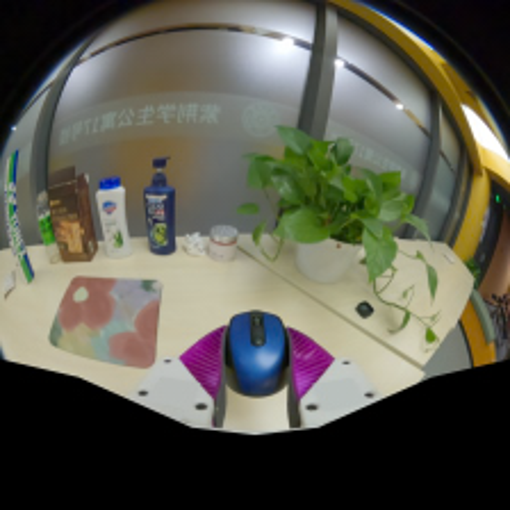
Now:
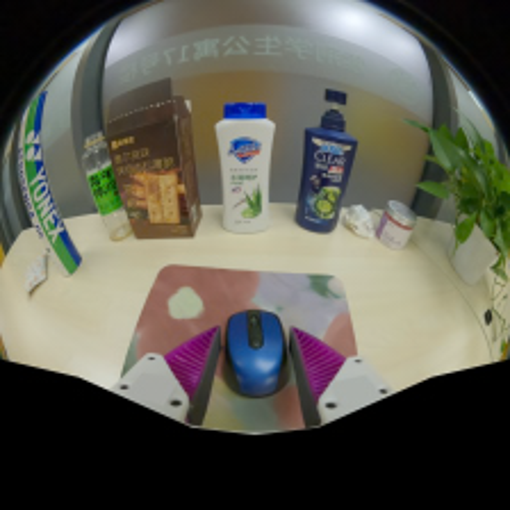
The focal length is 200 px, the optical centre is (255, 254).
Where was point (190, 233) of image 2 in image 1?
[88, 258]
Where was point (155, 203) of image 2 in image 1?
[71, 240]
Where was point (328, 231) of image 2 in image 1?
[169, 253]
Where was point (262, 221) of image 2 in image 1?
[126, 250]
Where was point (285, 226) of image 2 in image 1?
[142, 252]
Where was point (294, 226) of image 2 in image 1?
[147, 251]
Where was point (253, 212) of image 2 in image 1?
[119, 244]
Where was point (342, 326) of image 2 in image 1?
[152, 307]
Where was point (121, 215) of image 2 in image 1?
[55, 246]
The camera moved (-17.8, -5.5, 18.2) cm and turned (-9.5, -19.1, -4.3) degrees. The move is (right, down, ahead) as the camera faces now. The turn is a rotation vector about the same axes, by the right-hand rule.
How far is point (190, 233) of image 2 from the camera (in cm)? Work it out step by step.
Match in image 1: (88, 258)
Lens distortion: too large to triangulate
Depth: about 31.6 cm
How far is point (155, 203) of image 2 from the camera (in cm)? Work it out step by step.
Match in image 1: (71, 240)
Lens distortion: too large to triangulate
Depth: about 27.4 cm
